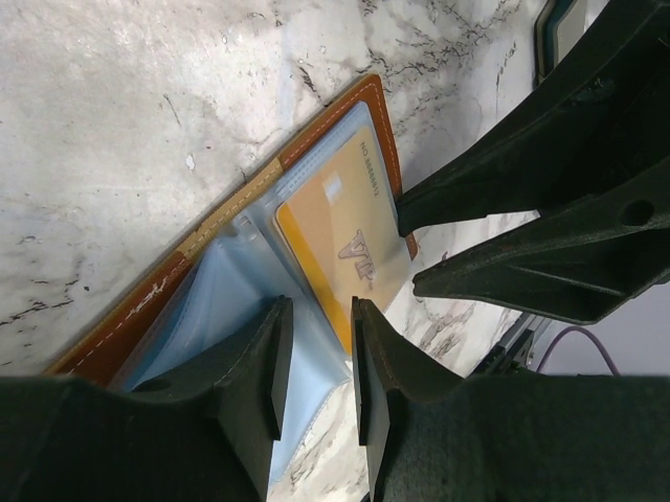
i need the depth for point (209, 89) 11.3cm
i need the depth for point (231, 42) 11.5cm
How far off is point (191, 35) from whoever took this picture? 10.5cm
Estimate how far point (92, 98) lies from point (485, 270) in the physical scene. 13.6cm
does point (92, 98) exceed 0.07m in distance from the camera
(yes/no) Yes
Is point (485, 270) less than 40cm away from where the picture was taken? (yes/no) Yes
